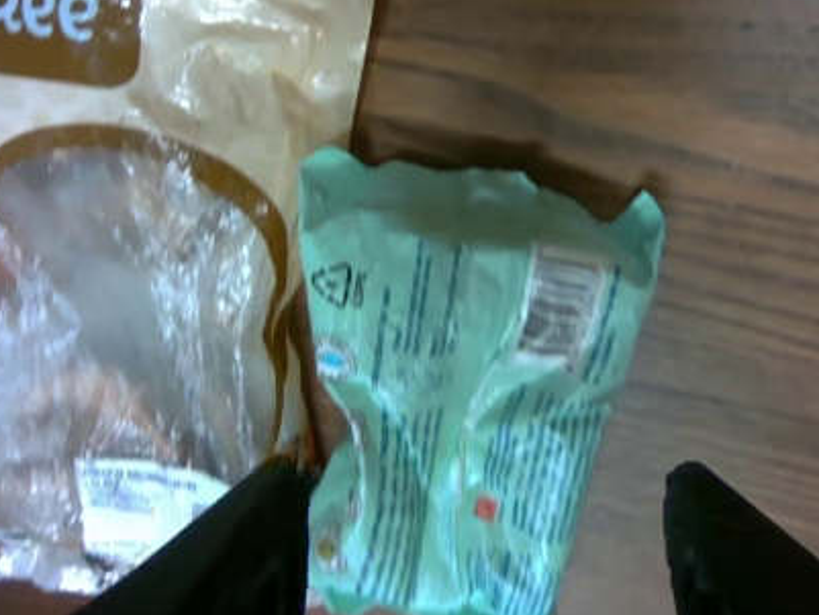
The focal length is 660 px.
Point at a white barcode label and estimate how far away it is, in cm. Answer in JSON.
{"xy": [566, 280], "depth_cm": 13.8}
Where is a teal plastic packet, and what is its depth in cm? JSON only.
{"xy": [480, 291], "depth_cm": 13.9}
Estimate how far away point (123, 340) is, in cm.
16.2
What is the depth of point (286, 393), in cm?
17.4
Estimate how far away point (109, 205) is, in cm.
14.3
